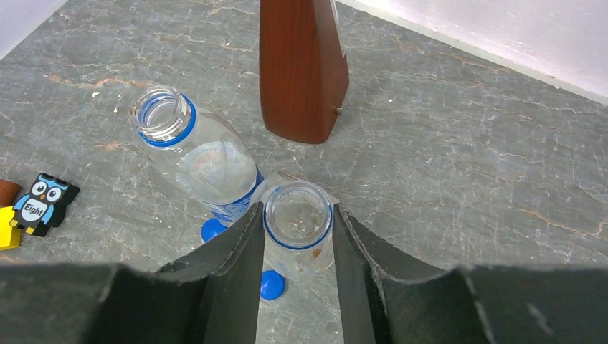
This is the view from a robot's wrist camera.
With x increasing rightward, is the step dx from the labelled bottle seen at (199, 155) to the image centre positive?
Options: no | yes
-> yes
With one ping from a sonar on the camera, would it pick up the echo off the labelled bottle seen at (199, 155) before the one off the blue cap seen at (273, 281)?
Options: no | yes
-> yes
